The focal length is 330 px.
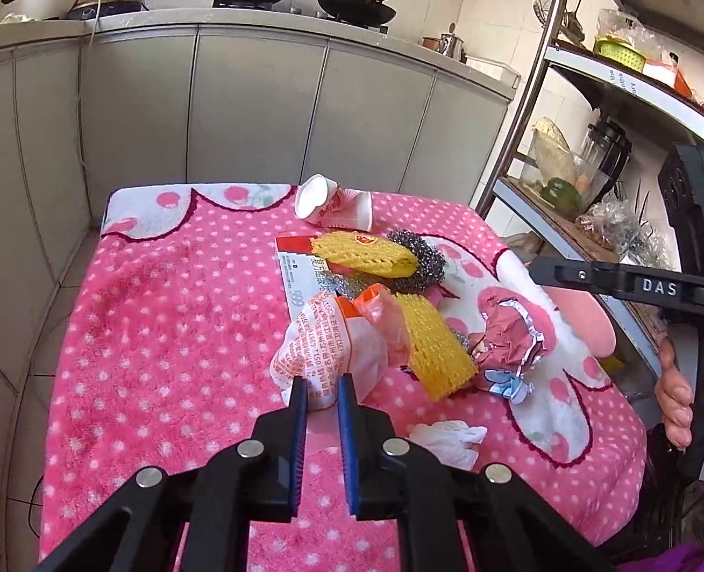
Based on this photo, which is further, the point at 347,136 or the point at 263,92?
the point at 347,136

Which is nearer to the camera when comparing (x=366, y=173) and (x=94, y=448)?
(x=94, y=448)

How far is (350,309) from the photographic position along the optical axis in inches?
5.37

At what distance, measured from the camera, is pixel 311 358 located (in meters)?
0.12

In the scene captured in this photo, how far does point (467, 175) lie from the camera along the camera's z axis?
1.32 meters

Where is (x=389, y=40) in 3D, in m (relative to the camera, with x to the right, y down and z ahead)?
(0.139, -0.789, 0.848)

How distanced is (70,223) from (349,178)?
0.98 m

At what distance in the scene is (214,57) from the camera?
2.437ft

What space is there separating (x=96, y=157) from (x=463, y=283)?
1.12 m

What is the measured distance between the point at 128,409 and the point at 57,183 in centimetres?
91.1

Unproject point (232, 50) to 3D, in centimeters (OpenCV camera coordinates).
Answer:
(-33.1, -70.1, 74.6)

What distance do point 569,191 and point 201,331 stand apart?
0.79 meters

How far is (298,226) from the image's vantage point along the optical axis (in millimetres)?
360

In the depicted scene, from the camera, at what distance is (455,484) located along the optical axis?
6.6cm

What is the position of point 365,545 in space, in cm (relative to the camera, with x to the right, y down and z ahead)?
(1.1, 13.8, 13.8)

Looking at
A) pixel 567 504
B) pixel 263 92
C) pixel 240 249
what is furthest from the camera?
pixel 263 92

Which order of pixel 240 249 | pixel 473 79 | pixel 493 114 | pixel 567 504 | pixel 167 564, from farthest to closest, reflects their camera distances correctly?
pixel 493 114 > pixel 473 79 > pixel 240 249 > pixel 567 504 > pixel 167 564

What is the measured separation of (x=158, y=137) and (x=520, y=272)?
1042mm

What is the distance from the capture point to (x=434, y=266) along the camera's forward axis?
29.4 centimetres

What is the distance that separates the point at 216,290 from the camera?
0.26m

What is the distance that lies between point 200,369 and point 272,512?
0.16 metres

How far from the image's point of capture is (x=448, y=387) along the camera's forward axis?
0.20m
